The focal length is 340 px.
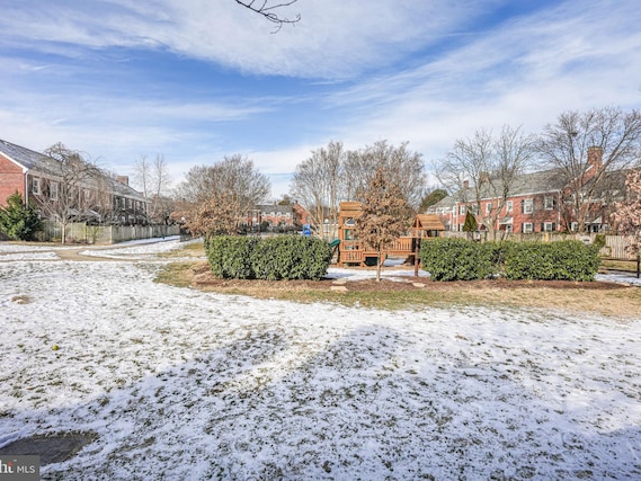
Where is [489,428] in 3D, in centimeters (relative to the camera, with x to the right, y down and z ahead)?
(161, 179, 323)

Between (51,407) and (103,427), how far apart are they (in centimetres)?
80

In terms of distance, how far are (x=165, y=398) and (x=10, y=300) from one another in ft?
21.8

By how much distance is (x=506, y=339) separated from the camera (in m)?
5.82

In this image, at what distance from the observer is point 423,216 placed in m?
17.9

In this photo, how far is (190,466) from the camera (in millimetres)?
2680

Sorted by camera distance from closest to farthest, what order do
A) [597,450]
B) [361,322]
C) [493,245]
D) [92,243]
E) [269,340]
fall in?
[597,450] → [269,340] → [361,322] → [493,245] → [92,243]

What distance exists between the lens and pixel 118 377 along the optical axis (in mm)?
4208

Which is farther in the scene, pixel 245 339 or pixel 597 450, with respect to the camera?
pixel 245 339

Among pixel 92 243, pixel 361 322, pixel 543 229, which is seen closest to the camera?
pixel 361 322

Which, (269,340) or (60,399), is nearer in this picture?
(60,399)

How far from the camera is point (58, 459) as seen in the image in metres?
2.77

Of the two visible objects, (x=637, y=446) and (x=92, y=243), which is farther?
(x=92, y=243)

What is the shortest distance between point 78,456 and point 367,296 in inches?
282

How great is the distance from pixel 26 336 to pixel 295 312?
4.61 meters

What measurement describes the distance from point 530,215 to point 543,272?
112ft

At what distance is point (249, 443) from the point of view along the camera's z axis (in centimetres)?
299

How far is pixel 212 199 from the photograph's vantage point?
1591 centimetres

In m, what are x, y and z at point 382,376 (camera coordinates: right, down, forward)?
(0.79, 1.73, 4.32)

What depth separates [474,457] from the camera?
283 centimetres

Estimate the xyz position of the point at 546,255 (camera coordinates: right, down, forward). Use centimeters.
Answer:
(729, 48, 1093)

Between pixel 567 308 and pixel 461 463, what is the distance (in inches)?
293

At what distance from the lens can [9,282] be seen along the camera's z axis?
1017 centimetres
